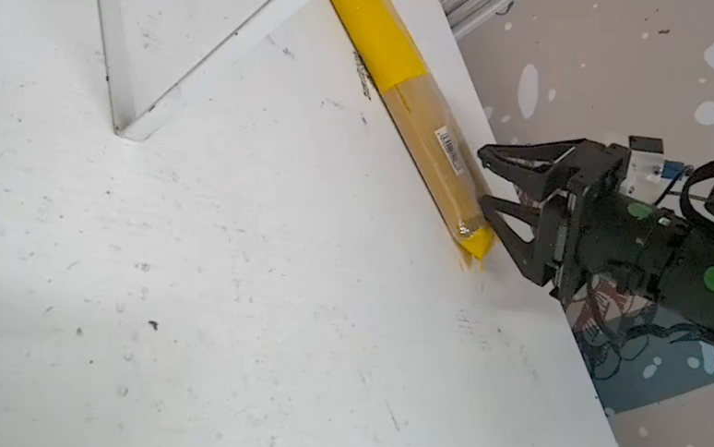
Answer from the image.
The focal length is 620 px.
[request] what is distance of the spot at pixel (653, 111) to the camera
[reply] 72.8 centimetres
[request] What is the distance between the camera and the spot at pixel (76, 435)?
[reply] 19.3 centimetres
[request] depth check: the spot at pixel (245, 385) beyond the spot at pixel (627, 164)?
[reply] nope
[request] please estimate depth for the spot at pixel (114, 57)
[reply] 27.5 centimetres
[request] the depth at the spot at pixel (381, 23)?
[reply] 51.7 centimetres
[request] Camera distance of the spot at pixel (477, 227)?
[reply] 52.7 centimetres
